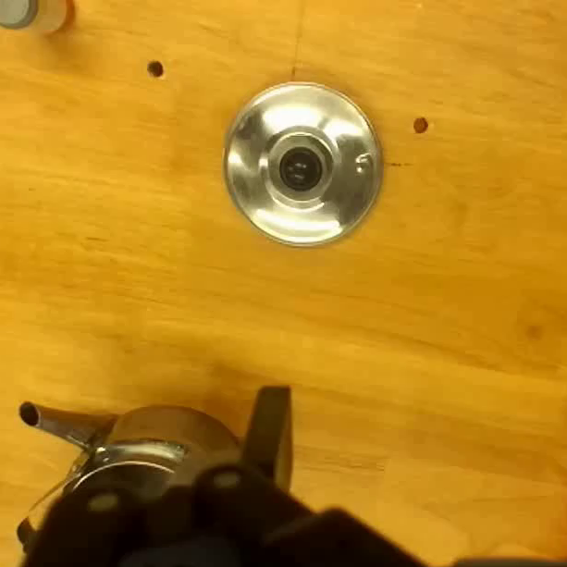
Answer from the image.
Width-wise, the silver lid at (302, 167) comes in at 9 centimetres.
